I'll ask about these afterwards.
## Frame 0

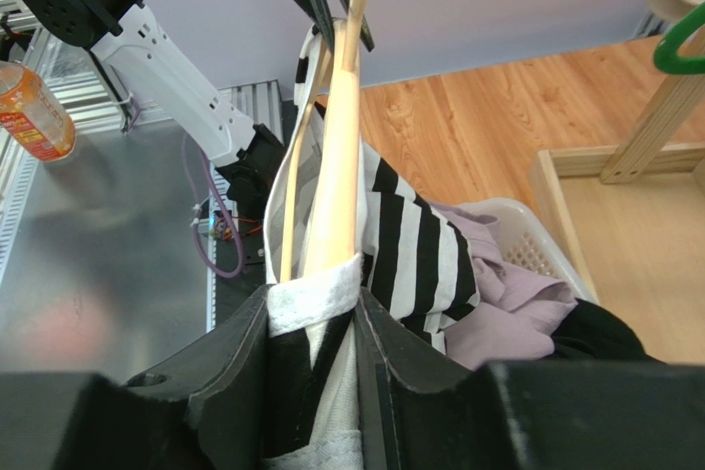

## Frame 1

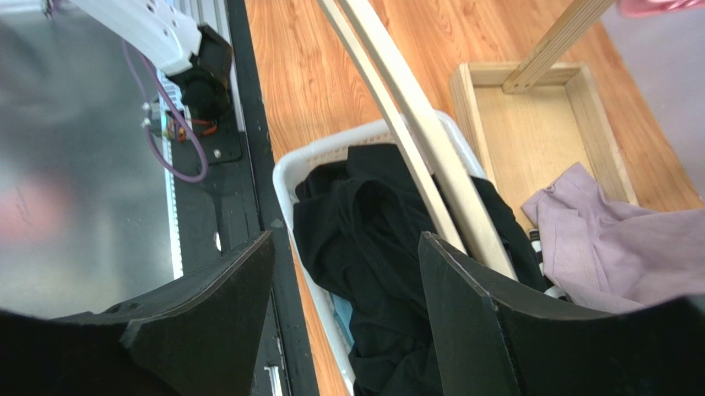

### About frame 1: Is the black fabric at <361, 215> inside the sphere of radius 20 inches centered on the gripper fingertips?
yep

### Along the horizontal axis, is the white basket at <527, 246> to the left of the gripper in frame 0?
nope

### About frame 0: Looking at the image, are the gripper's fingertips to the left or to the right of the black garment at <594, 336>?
left

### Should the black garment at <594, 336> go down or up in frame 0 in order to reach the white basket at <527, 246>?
up

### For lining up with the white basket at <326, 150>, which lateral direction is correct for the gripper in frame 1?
left

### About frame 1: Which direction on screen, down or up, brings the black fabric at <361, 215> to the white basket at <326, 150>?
up

